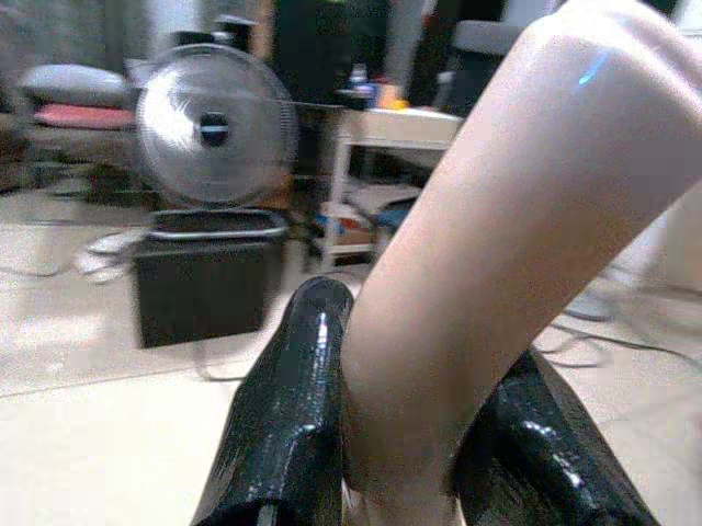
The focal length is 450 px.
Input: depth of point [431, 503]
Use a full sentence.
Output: Point [431, 503] appears at a camera distance of 72 mm.
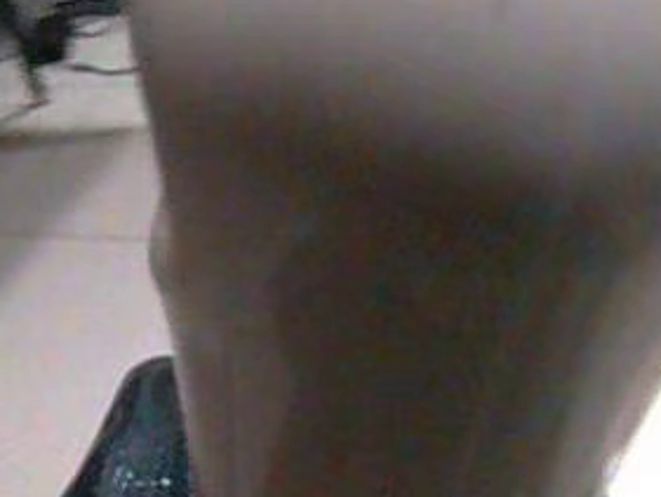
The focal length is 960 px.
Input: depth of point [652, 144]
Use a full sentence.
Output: Point [652, 144] appears at a camera distance of 53 mm.
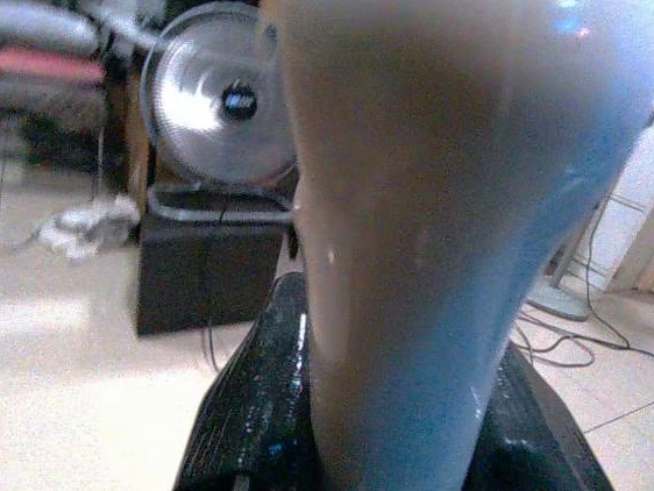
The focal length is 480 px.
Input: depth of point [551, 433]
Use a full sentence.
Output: Point [551, 433] appears at a camera distance of 57 mm.
